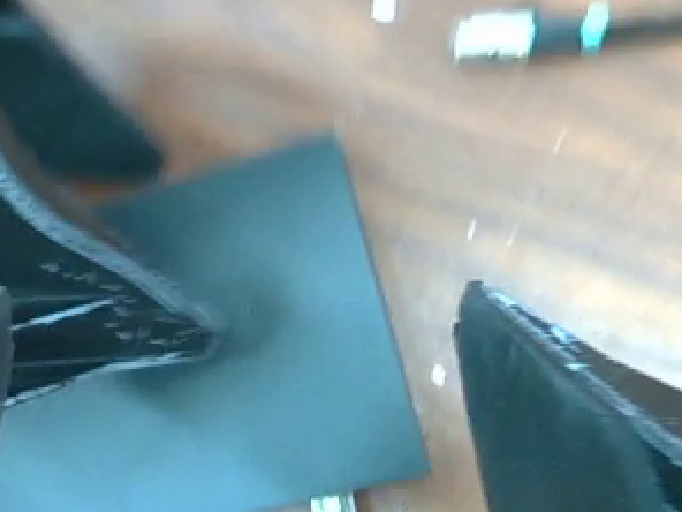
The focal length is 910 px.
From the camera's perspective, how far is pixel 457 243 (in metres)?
0.279

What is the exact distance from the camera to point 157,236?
26.5 centimetres

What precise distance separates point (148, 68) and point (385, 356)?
13.1cm

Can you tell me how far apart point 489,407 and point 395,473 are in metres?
0.121

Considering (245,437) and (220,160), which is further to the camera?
(220,160)

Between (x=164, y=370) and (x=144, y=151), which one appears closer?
(x=164, y=370)

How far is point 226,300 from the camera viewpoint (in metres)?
0.259

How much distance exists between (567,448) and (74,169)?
0.207m

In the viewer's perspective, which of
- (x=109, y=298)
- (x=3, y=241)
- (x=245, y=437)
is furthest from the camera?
(x=245, y=437)

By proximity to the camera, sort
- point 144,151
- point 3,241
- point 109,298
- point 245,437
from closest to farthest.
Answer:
point 3,241
point 109,298
point 245,437
point 144,151

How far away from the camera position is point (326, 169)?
26.2 centimetres

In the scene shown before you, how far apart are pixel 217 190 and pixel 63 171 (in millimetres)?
50

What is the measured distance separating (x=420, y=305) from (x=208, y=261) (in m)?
0.065

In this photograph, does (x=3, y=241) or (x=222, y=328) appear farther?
(x=222, y=328)

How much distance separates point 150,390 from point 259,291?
1.65 inches

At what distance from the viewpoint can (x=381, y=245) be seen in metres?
0.282

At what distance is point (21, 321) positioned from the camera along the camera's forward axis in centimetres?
20.3

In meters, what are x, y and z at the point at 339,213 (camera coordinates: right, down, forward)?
(-0.001, -0.012, 0.259)

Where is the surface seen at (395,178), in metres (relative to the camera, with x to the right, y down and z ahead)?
(0.016, -0.024, 0.285)

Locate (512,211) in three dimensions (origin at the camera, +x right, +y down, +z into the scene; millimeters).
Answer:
(51, -14, 279)

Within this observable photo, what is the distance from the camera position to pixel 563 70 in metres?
0.285

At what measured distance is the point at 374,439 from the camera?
247 millimetres

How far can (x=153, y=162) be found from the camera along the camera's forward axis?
0.930ft
